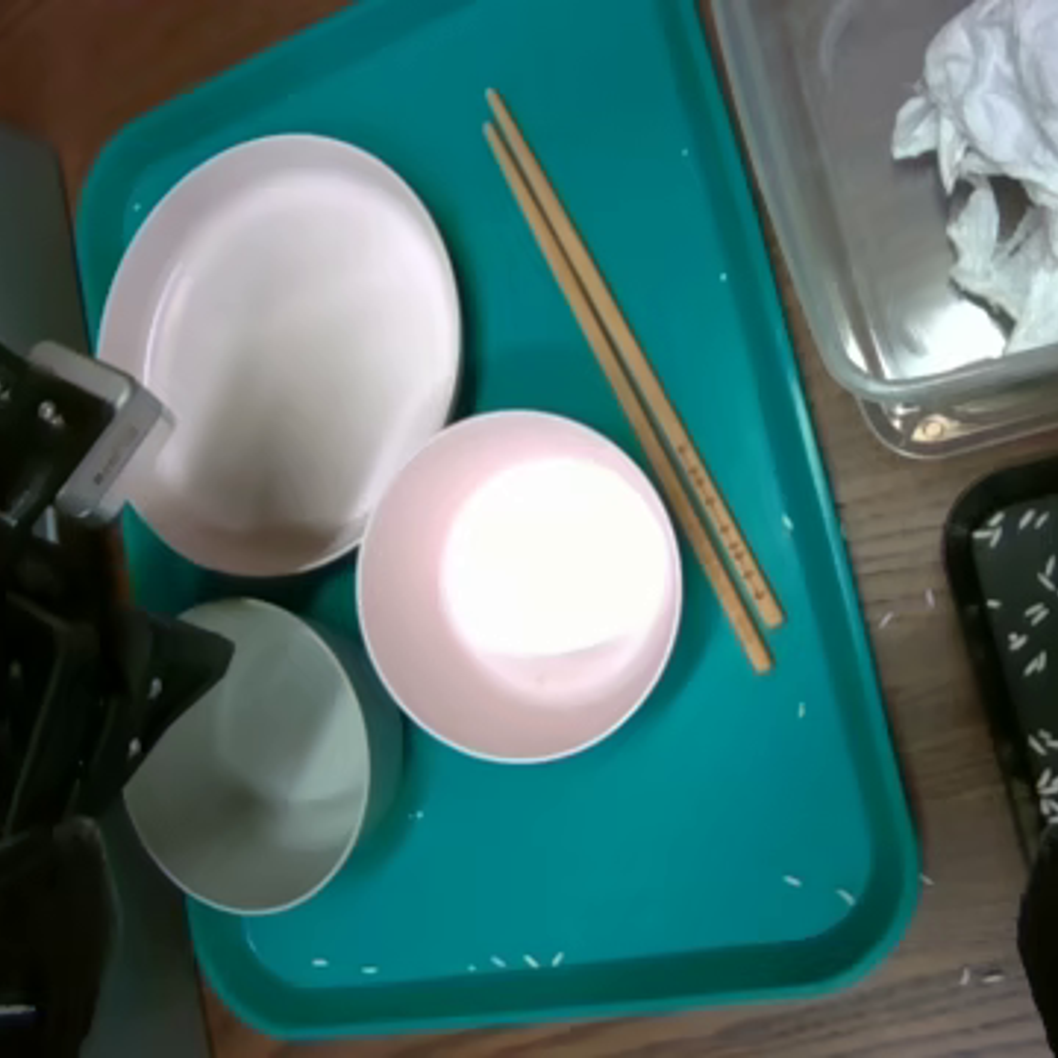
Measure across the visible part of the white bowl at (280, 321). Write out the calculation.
Actual size ≈ 18.2 cm
Edge pixels: (245, 145), (324, 563)
Size in pixels = sqrt((324 - 245)^2 + (563 - 145)^2) = 425 px
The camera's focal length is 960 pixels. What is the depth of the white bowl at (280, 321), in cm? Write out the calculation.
Distance from the camera = focal length * actual size / size in pixels = 960 * 18.2 / 425 = 41.1 cm
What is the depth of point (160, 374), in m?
0.440
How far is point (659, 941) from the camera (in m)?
0.351
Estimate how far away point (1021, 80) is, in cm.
27.6
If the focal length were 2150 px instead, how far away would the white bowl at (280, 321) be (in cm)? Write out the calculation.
Distance from the camera = focal length * actual size / size in pixels = 2150 * 18.2 / 425 = 92.1 cm
